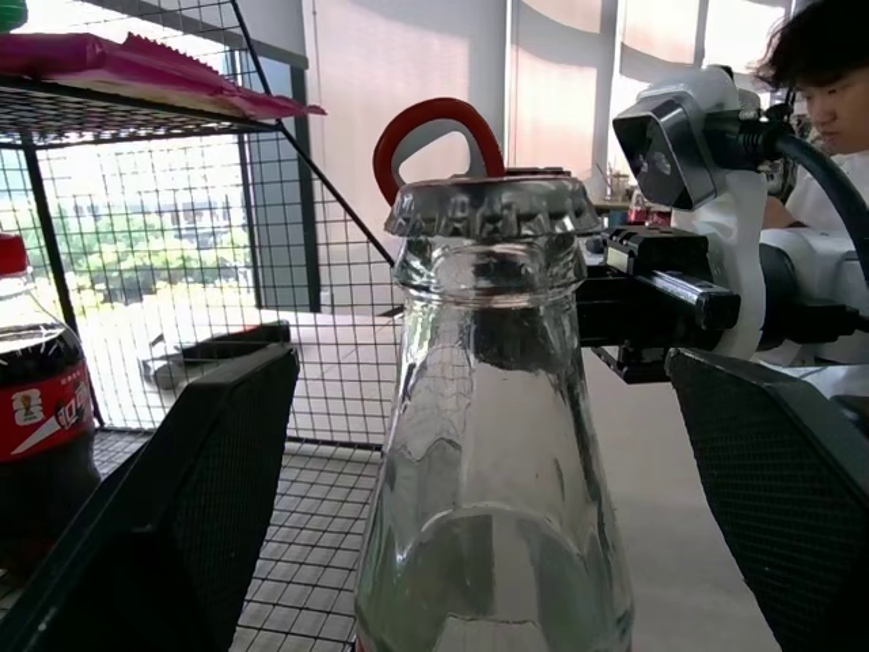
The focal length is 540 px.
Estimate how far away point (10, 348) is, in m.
0.219
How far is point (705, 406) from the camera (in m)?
0.087
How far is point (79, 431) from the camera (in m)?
0.248
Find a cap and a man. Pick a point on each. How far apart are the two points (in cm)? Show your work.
Cap: at (14, 254), depth ≈ 22.3 cm
Man: at (837, 88), depth ≈ 85.8 cm
Difference in the image plane ≈ 89.9 cm
Depth difference = 85.8 - 22.3 = 63.5 cm
Distance = sqrt(difference in the image plane^2 + depth difference^2) = sqrt(89.9^2 + 63.5^2) = 110.1 cm
